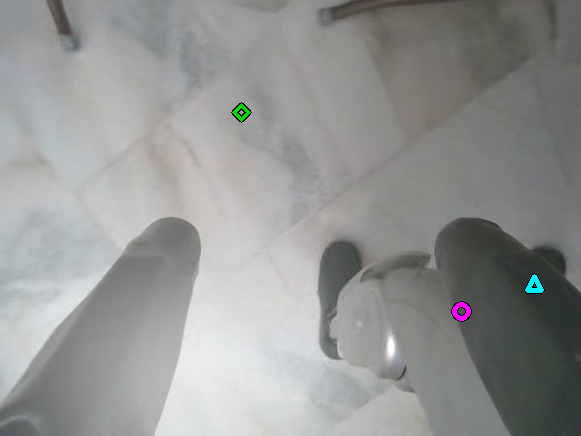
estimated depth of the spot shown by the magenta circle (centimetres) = 9.0
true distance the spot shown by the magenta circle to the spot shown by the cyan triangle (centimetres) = 2.3
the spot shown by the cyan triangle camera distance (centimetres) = 7.0
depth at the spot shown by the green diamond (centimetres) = 60.5
